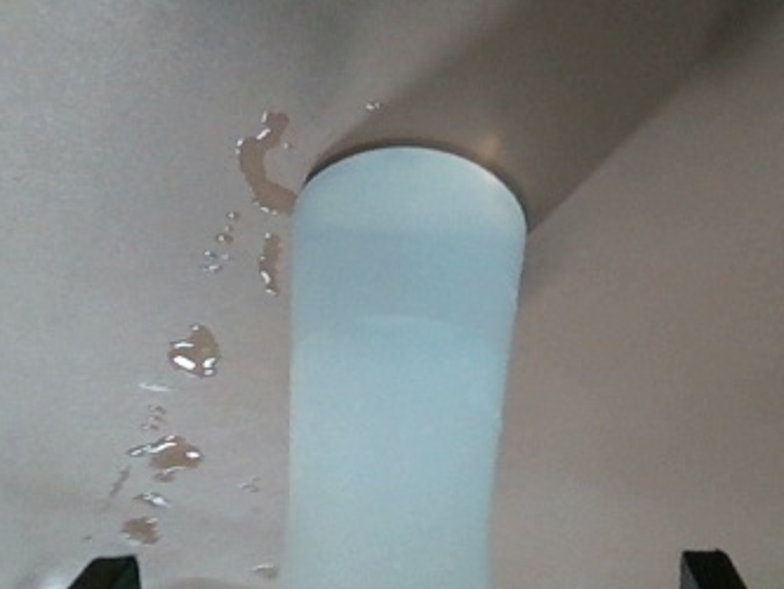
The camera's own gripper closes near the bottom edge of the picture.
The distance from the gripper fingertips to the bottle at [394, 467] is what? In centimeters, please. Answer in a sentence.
It measures 4.8 cm.
